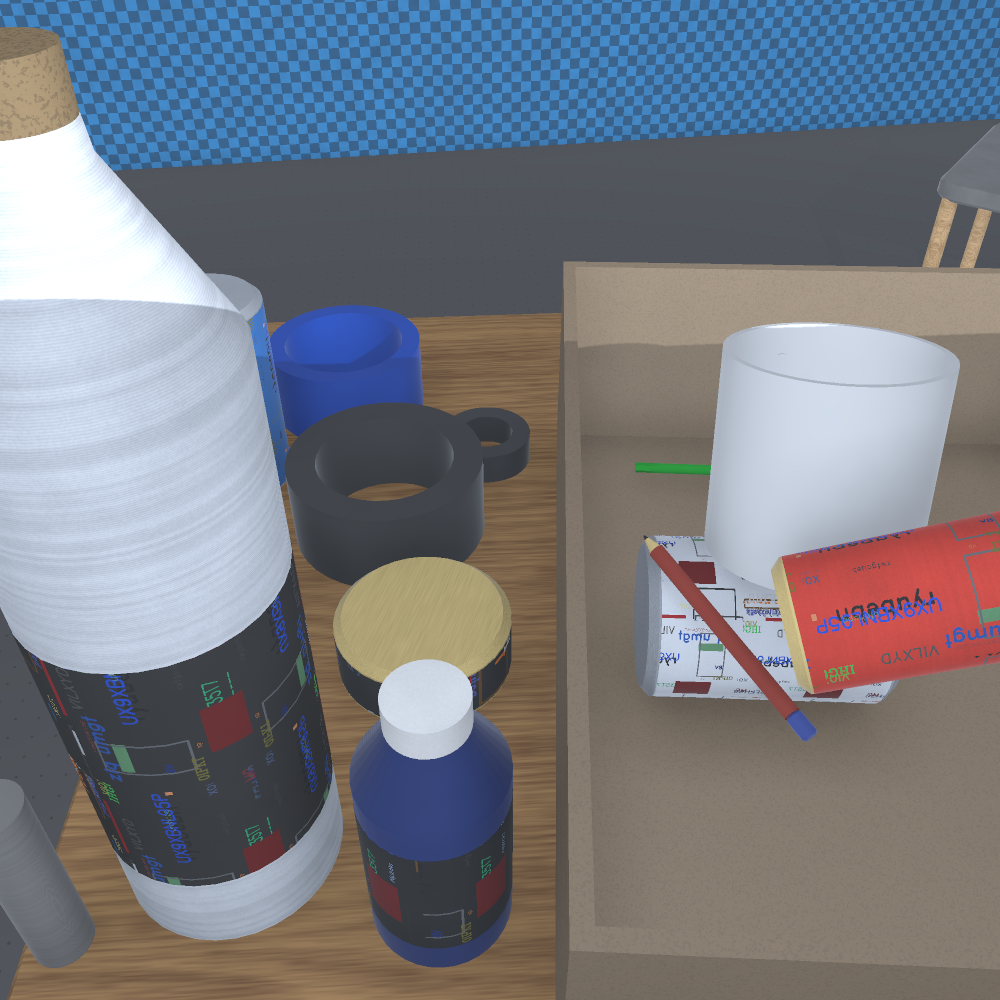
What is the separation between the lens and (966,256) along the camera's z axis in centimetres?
210.0

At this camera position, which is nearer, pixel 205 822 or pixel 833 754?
pixel 205 822

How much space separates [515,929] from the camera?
0.38 meters

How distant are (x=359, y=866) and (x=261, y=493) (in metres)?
0.19

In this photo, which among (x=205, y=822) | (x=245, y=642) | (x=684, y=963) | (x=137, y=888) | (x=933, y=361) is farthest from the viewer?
(x=933, y=361)

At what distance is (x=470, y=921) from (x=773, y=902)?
12.3 centimetres

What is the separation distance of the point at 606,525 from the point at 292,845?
26.6cm

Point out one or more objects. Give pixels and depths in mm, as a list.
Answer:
- bottle (434,817): 310 mm

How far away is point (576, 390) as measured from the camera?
0.45 metres

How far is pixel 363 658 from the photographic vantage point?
0.44 metres

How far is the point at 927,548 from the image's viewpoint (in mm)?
343

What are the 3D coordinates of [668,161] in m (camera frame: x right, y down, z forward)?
(0.527, -1.059, 3.039)

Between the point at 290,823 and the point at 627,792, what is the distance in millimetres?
148

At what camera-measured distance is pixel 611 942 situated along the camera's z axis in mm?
251

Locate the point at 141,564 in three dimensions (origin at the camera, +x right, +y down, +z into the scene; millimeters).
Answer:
(-94, 17, 254)

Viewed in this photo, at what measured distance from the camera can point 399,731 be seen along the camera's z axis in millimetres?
299

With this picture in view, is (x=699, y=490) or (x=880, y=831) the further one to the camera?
(x=699, y=490)

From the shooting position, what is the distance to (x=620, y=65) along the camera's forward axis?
3034 millimetres
